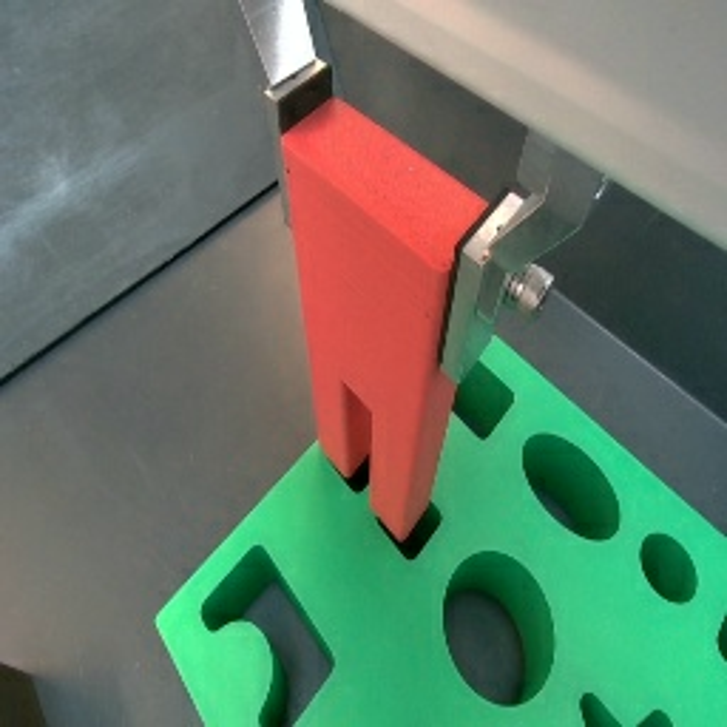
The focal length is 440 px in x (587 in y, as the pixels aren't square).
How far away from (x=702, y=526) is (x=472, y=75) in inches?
9.60

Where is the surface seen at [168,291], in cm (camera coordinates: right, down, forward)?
(-16.2, -4.7, 38.3)

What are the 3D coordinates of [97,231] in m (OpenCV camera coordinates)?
(-0.219, -0.084, 0.375)

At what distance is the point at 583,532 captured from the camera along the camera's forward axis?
0.272 meters

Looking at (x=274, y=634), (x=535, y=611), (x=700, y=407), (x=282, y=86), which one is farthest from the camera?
(x=700, y=407)

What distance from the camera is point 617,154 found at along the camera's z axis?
69 mm

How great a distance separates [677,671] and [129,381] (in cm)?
36.3

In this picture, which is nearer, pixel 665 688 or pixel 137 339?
pixel 665 688

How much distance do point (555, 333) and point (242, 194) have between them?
0.301 m

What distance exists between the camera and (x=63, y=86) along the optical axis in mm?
366

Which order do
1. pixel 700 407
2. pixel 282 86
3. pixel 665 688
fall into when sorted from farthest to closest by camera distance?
pixel 700 407 → pixel 665 688 → pixel 282 86

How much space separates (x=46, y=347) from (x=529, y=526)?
37.3cm

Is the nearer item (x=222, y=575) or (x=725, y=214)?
(x=725, y=214)

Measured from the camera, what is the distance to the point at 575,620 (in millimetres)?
211

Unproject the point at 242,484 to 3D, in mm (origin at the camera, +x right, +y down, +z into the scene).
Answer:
(-76, 62, 300)

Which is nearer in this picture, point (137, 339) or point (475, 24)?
point (475, 24)

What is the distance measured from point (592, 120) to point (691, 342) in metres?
0.315

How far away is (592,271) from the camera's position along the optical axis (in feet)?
1.138

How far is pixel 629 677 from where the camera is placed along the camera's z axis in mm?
200

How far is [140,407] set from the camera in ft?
1.080

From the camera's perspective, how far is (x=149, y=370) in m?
0.345

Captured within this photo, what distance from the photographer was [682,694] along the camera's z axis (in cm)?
19.6
